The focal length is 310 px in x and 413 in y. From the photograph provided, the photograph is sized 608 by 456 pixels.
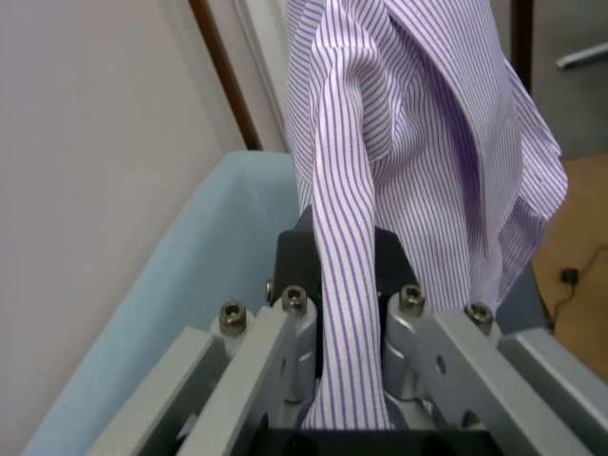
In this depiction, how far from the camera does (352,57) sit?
0.457 ft

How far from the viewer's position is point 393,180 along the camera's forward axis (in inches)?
6.61

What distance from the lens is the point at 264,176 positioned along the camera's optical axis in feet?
2.806

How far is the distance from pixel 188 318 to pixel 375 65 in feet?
1.905

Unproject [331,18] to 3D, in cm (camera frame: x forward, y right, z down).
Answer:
(14.6, 1.5, -7.6)

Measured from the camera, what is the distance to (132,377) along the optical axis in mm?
514

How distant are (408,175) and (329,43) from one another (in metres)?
0.068

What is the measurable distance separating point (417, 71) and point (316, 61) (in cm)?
5.8

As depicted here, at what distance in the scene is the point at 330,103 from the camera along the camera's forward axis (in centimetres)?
13.3

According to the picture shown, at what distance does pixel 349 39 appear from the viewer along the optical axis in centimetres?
14.4

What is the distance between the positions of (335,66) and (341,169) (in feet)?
0.130

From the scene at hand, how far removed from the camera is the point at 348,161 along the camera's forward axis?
126 millimetres

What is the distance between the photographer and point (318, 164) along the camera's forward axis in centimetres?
12.6

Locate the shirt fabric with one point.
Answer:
[408,142]

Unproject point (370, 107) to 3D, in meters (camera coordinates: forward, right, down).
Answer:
(0.149, 0.035, -0.045)
